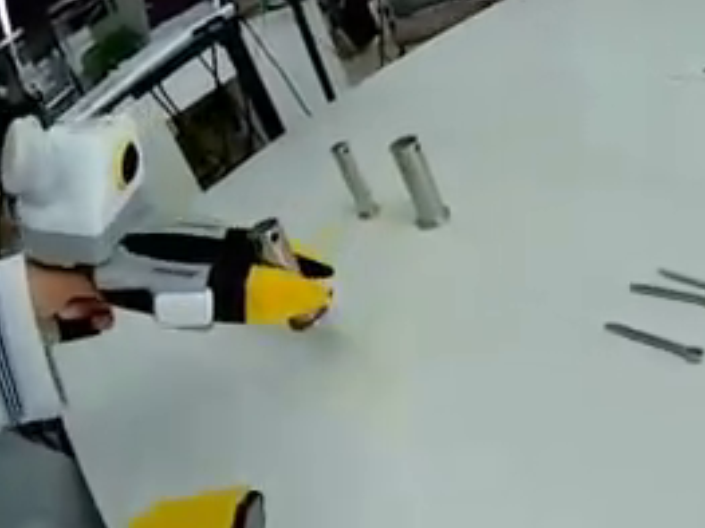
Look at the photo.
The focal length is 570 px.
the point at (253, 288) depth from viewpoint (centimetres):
30.2
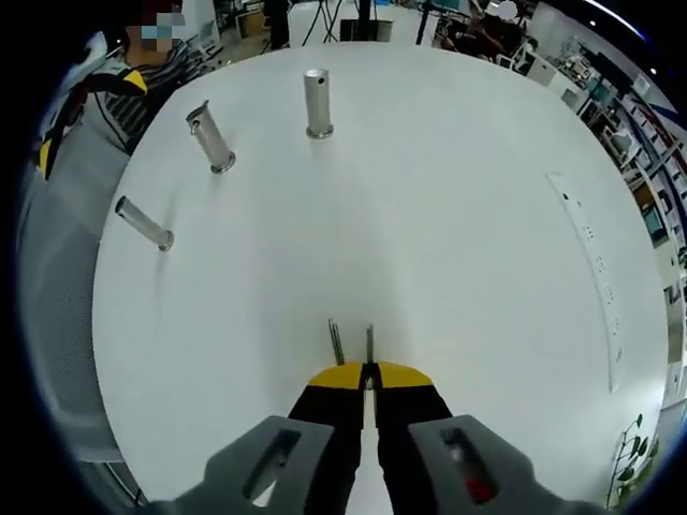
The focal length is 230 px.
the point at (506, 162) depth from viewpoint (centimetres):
19.1
